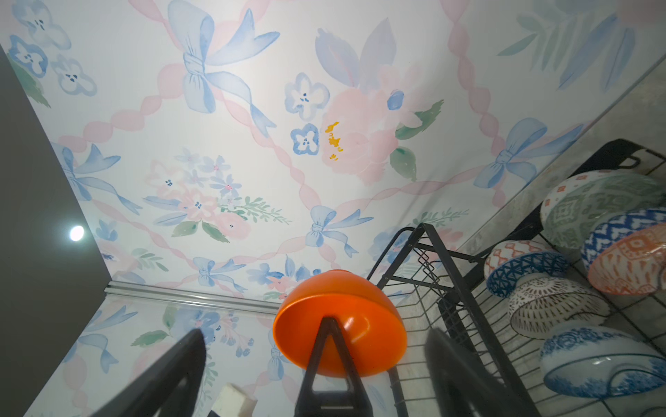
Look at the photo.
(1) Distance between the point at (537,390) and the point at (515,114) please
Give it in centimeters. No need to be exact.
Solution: 44 centimetres
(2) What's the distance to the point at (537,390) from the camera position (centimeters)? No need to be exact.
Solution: Roughly 39 centimetres.
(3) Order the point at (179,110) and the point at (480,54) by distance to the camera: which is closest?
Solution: The point at (480,54), I think.
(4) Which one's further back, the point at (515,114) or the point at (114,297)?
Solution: The farther one is the point at (114,297).
